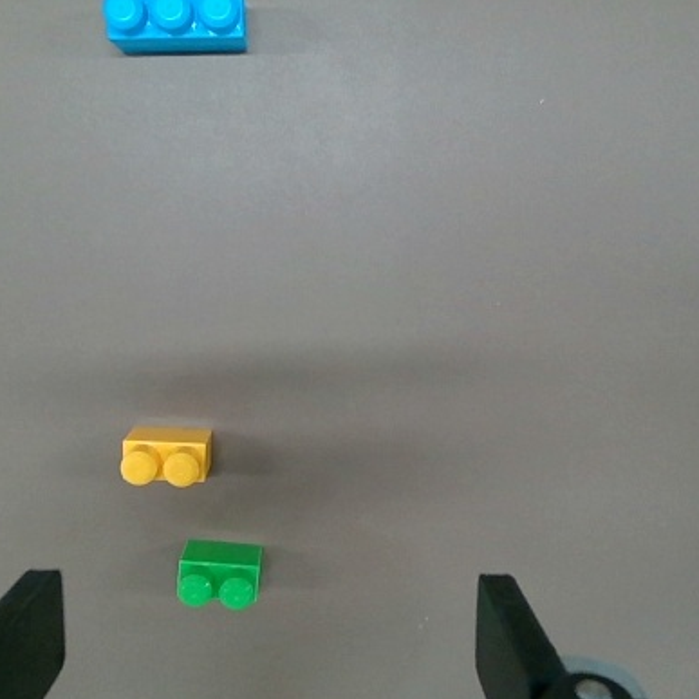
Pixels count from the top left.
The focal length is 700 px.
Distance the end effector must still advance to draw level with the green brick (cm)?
The green brick lies ahead of the gripper tips, along the gripper axis, by 35.9 cm.
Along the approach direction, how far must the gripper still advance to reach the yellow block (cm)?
To be level with the yellow block, the gripper must still advance 35.6 cm.
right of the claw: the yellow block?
no
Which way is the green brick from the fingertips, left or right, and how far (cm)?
Taken left-right from the claw, the green brick is located 6.6 cm to the left.
